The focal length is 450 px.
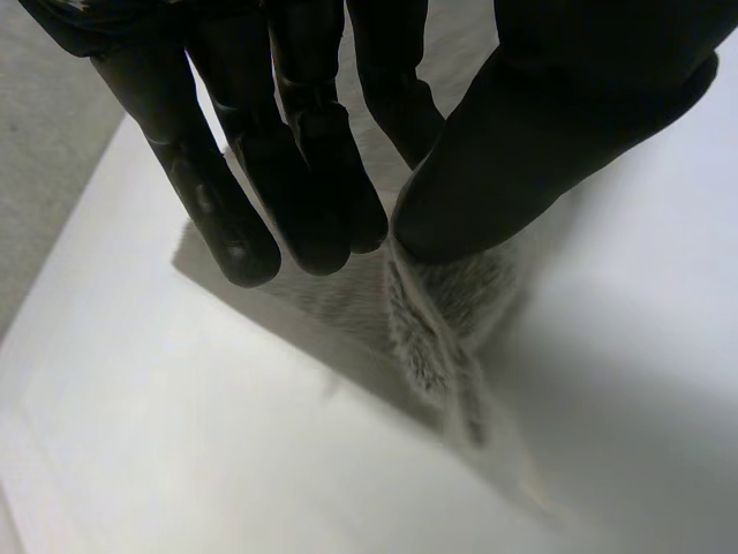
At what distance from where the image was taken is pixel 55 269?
58.8cm

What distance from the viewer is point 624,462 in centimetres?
17.7

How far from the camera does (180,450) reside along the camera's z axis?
0.32 m

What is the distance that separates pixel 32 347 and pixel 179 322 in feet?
0.98

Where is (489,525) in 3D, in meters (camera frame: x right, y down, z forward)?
(0.052, 0.107, 0.196)

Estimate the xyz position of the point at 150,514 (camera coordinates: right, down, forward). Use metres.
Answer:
(-0.155, 0.165, 0.317)

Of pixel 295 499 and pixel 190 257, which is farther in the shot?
pixel 190 257

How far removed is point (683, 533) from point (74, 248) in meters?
0.65

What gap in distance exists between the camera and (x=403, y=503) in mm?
220

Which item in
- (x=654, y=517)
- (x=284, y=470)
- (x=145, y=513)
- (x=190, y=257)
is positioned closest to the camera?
(x=654, y=517)

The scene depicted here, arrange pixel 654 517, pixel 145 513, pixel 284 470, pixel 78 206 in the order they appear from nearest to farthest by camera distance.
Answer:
pixel 654 517 → pixel 284 470 → pixel 145 513 → pixel 78 206

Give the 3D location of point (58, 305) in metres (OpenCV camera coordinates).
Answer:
(-0.375, 0.029, 0.539)

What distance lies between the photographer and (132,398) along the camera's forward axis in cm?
37.5

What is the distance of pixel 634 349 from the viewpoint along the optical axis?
0.613ft

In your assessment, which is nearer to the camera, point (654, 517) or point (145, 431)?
point (654, 517)

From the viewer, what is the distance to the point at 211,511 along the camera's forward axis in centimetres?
28.5

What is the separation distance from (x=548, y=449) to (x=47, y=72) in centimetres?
70.9

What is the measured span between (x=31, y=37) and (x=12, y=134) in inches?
4.80

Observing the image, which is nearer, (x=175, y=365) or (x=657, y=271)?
(x=657, y=271)

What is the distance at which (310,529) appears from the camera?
9.57 inches

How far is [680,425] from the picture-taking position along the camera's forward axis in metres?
0.17

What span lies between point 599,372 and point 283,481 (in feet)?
0.60

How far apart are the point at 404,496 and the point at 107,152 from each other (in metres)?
0.64
